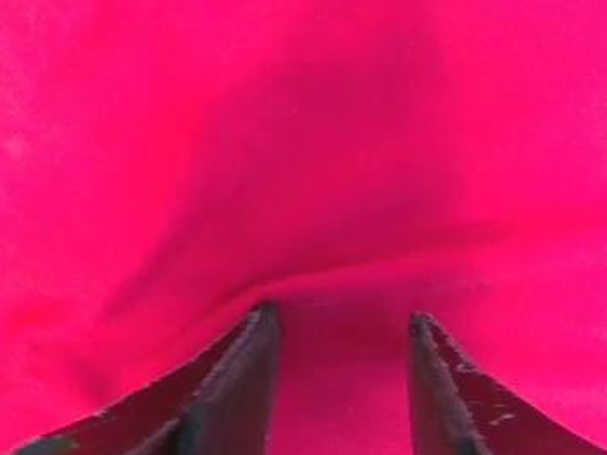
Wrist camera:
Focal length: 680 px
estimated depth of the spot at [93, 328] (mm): 150
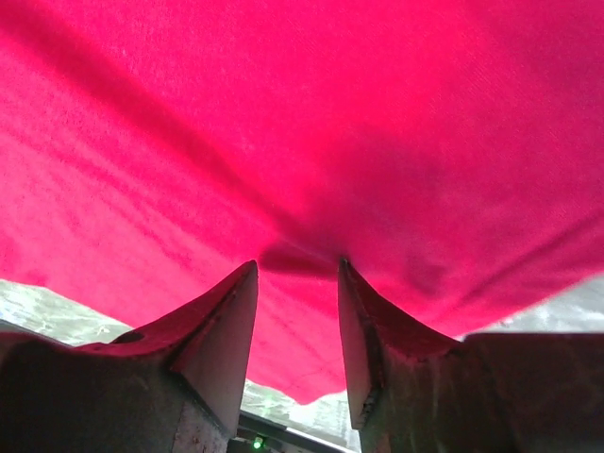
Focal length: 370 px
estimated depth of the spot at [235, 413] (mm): 108
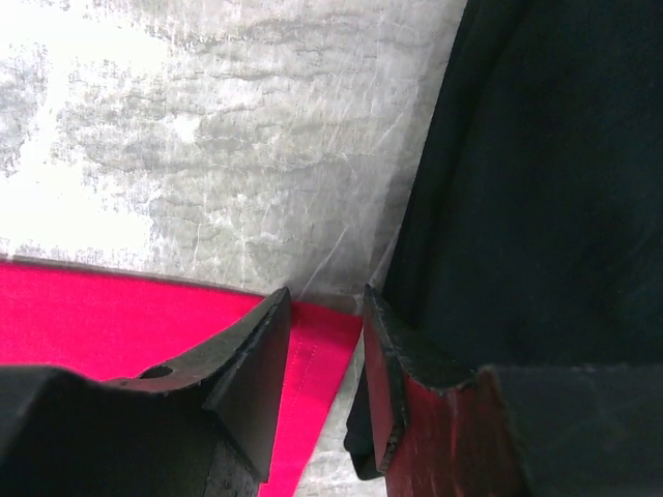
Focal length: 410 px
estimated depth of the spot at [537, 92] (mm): 113
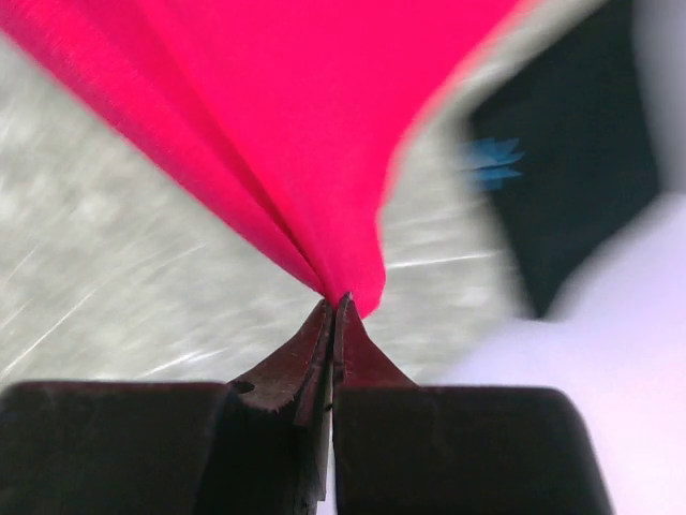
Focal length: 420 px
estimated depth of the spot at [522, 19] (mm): 343
